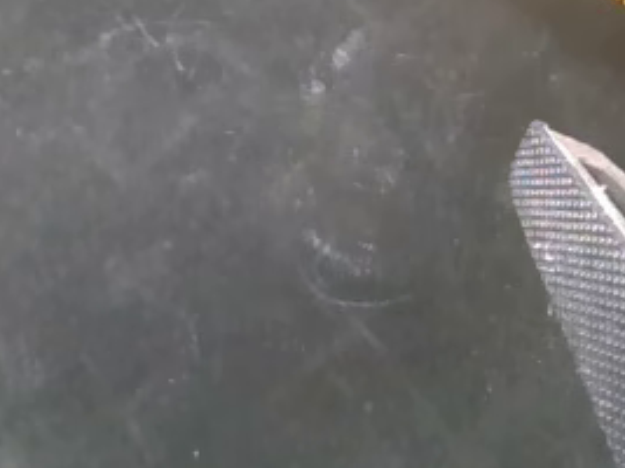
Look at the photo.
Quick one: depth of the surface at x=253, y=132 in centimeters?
Around 28.2 cm
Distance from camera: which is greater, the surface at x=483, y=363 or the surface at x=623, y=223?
The surface at x=483, y=363
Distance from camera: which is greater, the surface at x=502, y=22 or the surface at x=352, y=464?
The surface at x=502, y=22
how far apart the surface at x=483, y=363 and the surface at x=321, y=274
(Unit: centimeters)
Around 5.7 cm
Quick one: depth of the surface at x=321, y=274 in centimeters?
Around 26.2 cm
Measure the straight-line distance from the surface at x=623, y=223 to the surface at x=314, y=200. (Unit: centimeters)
Around 16.4 cm
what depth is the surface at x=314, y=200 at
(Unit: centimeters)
Around 27.2 cm
